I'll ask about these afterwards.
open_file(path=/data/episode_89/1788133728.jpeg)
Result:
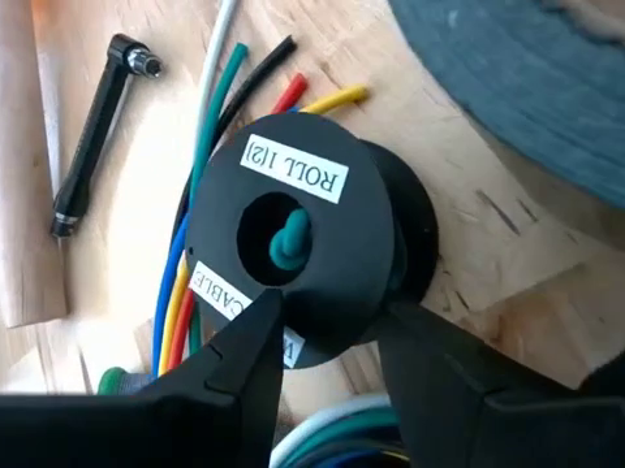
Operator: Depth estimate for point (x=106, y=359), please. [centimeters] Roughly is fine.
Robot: 20
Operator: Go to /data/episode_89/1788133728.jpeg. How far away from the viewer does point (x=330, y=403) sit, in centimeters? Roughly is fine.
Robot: 14
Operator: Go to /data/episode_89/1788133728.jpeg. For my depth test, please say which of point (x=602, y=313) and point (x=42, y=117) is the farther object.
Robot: point (x=42, y=117)
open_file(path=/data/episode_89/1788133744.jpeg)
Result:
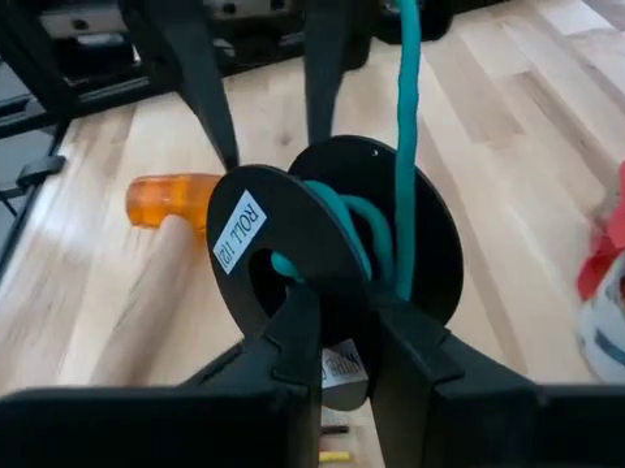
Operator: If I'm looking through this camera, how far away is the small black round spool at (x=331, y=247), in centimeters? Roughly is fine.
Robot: 9
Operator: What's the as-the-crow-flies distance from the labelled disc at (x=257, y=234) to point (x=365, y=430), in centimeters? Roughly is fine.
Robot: 18
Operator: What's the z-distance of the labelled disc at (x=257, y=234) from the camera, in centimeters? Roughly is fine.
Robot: 11
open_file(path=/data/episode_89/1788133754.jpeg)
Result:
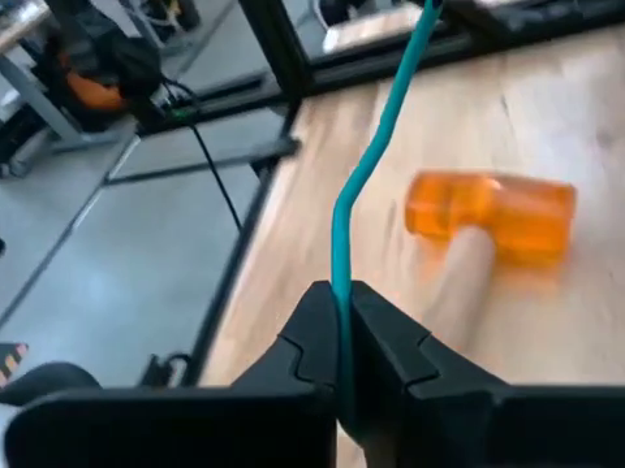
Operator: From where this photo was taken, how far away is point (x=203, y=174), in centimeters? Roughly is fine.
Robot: 201
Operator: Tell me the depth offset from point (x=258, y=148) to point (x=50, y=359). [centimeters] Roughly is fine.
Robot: 107
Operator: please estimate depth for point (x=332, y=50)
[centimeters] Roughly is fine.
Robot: 54
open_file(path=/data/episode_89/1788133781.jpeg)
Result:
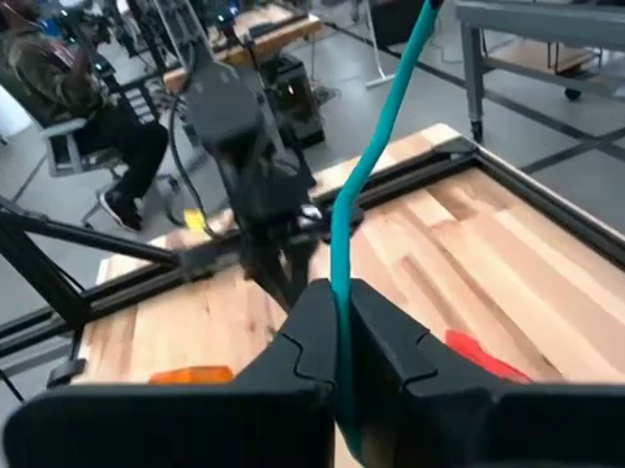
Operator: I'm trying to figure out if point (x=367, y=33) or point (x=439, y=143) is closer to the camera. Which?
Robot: point (x=439, y=143)
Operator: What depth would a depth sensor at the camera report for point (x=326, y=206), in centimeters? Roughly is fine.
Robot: 76
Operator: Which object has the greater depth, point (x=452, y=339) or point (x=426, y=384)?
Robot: point (x=452, y=339)
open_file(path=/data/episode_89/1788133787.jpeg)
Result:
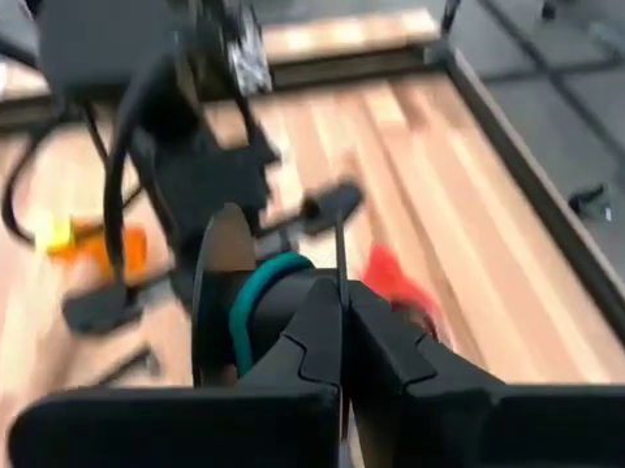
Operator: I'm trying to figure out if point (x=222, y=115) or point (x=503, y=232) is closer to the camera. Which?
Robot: point (x=503, y=232)
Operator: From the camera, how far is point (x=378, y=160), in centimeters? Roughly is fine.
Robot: 58
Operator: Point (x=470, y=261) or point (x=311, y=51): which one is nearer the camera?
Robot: point (x=470, y=261)
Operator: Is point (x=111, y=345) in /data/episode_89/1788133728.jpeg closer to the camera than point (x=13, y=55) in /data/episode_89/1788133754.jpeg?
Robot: yes
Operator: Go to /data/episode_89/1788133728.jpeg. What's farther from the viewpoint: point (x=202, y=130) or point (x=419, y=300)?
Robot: point (x=202, y=130)
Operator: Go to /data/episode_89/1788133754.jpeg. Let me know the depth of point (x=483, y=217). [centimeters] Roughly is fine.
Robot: 27
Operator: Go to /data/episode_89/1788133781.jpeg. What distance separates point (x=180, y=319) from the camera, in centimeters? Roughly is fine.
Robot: 65
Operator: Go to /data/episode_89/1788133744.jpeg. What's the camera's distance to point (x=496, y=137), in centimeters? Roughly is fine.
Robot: 37
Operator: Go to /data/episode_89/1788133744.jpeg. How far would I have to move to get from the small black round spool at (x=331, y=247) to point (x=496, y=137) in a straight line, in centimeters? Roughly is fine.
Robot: 33
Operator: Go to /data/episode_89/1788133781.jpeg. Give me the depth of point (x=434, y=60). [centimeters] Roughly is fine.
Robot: 339
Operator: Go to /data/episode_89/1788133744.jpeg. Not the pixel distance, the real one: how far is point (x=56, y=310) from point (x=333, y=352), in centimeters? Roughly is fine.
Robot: 34
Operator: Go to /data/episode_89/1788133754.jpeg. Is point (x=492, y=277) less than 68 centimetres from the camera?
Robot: yes
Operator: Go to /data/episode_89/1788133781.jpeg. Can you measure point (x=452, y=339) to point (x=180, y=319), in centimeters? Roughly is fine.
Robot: 41
